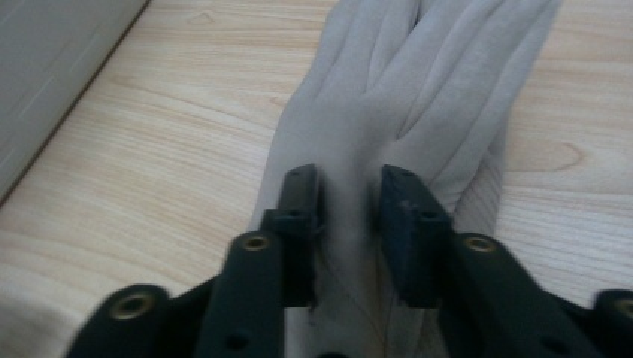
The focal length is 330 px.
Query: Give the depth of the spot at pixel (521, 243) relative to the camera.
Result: 11.8 centimetres or so.
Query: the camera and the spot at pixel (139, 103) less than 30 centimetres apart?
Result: yes
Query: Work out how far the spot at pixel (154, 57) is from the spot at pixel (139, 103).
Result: Best guess: 3.8 centimetres.
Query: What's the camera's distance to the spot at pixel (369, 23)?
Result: 17.0 centimetres from the camera.
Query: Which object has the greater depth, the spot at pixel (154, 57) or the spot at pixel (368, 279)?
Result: the spot at pixel (154, 57)
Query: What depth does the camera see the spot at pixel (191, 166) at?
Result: The depth is 16.4 centimetres.
